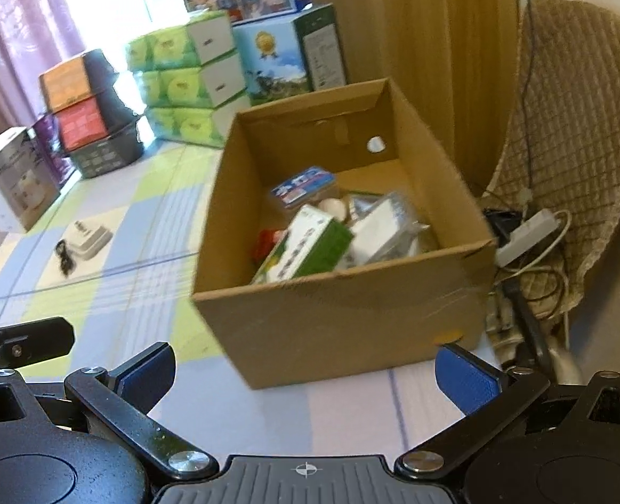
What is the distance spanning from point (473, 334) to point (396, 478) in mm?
290

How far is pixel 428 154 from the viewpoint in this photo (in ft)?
1.247

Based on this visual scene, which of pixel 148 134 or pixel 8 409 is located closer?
pixel 8 409

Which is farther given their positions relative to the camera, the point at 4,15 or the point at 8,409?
the point at 4,15

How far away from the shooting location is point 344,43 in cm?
78.1

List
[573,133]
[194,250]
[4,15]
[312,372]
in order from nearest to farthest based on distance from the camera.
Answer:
[312,372] < [194,250] < [573,133] < [4,15]

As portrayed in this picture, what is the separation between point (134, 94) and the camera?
76.6 centimetres

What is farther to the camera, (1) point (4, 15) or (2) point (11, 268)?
(1) point (4, 15)

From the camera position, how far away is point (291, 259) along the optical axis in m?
0.332

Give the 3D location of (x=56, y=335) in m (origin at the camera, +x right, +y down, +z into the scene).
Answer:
(-0.121, 0.040, 0.160)

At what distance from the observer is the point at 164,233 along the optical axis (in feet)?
1.876

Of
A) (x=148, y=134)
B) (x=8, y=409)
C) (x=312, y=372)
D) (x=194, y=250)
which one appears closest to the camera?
(x=8, y=409)

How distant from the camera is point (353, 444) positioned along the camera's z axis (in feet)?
0.971

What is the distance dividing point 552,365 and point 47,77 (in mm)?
952

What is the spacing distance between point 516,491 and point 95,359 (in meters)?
0.478

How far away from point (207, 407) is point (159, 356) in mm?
267

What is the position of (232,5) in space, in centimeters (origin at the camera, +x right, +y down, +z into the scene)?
(-14.2, -45.9, 63.2)

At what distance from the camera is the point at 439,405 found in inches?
11.97

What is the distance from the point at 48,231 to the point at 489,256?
762 mm

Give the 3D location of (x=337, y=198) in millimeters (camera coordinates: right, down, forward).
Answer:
(37, -72, 534)

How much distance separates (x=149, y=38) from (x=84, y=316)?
1.654 ft

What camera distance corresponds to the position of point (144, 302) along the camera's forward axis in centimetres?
47.4

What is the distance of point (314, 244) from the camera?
0.321m
